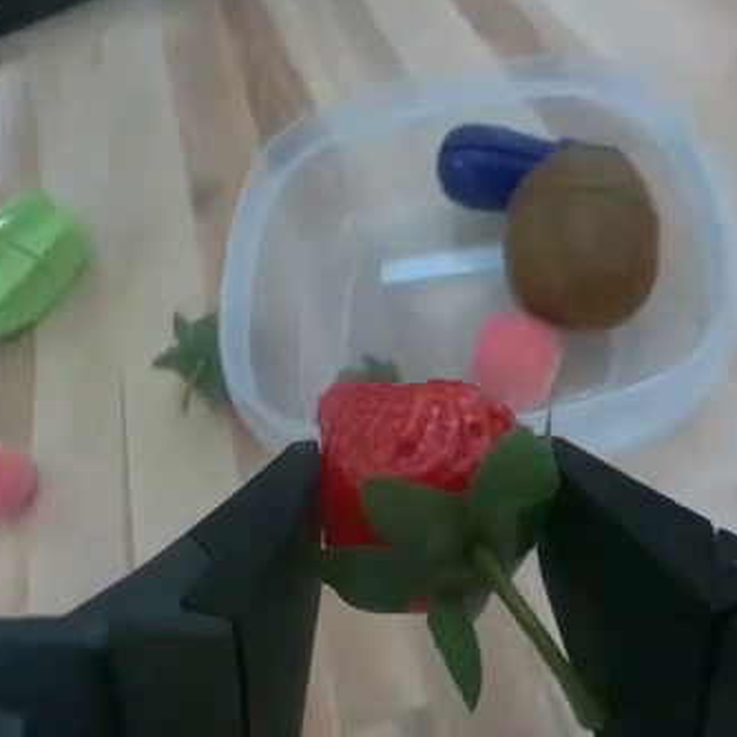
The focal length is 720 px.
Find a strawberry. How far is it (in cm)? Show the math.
Position in the image: (412, 430)
Edge pixels: (322, 463), (479, 463)
Apparent size = 479 - 322 = 157 px
Physical size ≈ 2.1 cm
Depth = focal length * physical size / apparent size = 720 * 2.1 / 157 = 9.6 cm
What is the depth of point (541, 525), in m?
0.092
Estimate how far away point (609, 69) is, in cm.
34.9
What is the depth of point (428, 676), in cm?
21.2
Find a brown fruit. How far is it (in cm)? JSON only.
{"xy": [580, 235], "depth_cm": 22.9}
